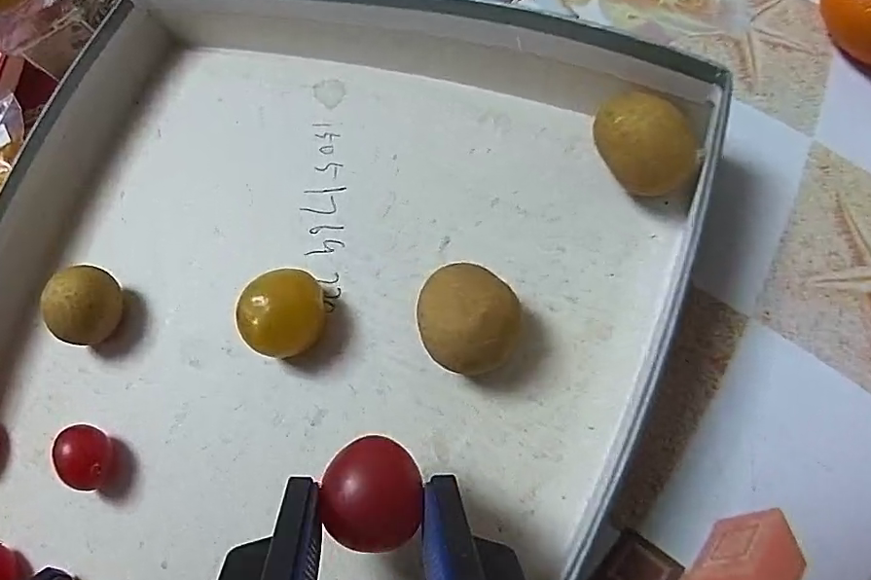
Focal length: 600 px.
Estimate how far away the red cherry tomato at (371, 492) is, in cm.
12.3
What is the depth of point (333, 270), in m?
0.165
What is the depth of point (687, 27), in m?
0.153
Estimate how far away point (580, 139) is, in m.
0.154
